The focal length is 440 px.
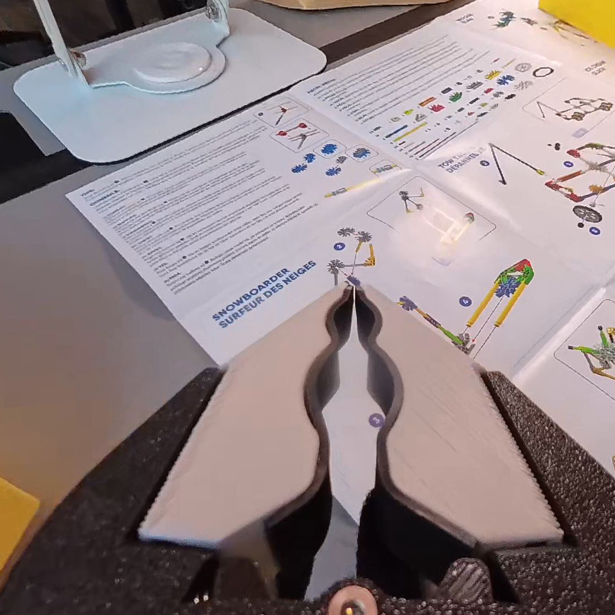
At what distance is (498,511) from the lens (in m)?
0.063

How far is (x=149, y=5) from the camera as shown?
2234 mm

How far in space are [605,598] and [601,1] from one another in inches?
19.83

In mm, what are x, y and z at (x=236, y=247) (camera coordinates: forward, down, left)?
(275, -34, 40)

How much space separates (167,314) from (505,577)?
0.221m

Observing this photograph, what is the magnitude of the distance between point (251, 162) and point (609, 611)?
0.319m

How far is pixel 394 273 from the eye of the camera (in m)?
0.251

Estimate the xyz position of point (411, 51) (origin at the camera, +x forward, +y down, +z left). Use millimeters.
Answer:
(408, -232, -98)

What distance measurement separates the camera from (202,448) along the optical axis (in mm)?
79

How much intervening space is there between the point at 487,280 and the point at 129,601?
23.0 centimetres

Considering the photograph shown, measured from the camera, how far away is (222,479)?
0.073m

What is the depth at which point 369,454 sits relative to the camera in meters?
0.189

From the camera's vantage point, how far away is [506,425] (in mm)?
78

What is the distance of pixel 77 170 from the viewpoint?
336 millimetres

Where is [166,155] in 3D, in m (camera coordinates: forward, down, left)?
(0.339, -0.107, 0.097)

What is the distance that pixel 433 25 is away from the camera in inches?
17.20

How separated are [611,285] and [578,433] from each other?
0.098m
